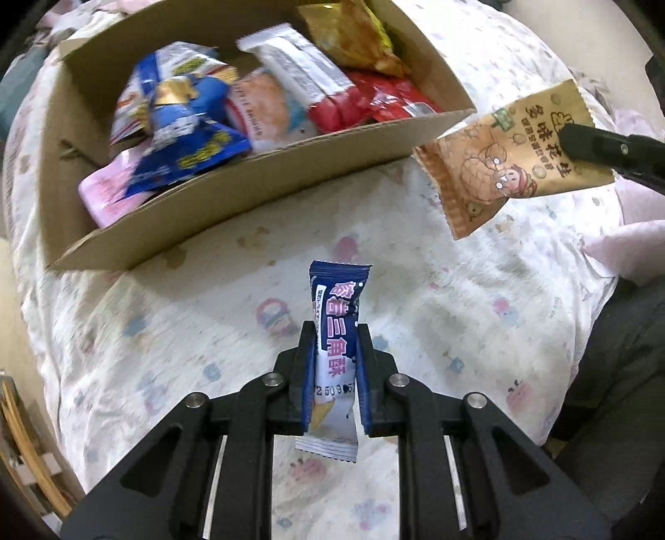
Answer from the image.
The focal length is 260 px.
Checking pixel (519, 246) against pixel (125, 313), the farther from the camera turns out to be pixel (519, 246).
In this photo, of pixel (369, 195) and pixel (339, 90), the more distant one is pixel (369, 195).
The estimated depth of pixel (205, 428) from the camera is 5.5 cm.
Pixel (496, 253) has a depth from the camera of 19.1 cm.
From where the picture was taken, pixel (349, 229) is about 18.2 cm away.
